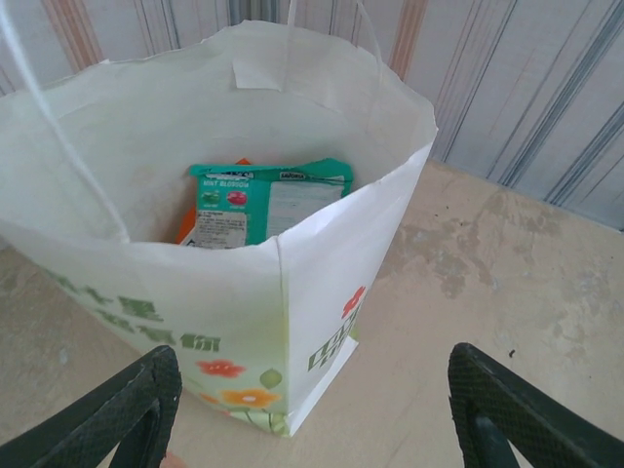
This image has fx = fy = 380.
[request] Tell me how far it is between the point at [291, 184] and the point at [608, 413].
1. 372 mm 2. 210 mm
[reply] 1
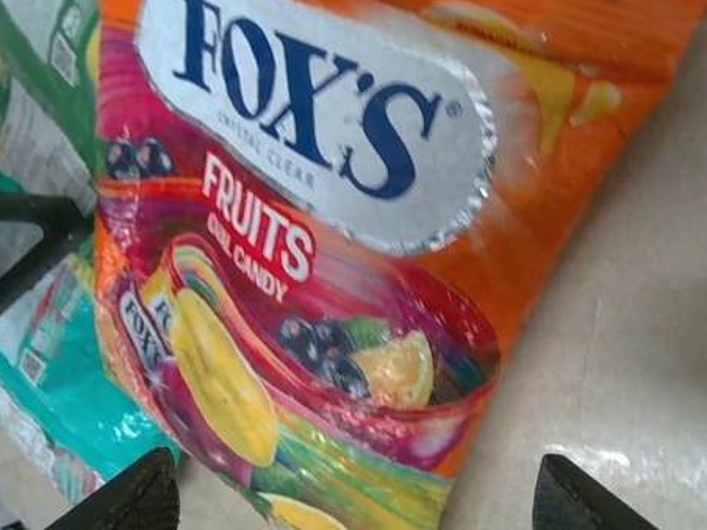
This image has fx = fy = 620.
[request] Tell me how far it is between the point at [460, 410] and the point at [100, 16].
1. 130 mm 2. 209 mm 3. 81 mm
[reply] 1
